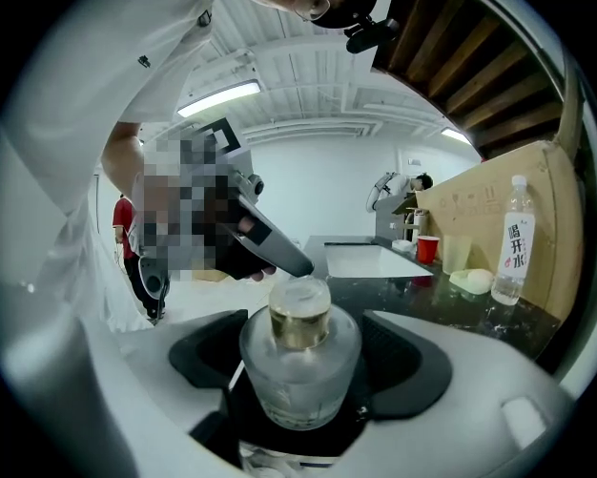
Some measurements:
How far does the spot at (375, 240) sit from the spot at (323, 194) (m)? 1.88 m
Can you tell if the spot at (375, 240) is more than 0.35 m away from the camera? yes
Work out how far the spot at (423, 157) is from the camera's viewpoint. Answer in m. 2.03 m
Camera-wise, the spot at (326, 213) or the spot at (210, 208), which is closer? the spot at (210, 208)
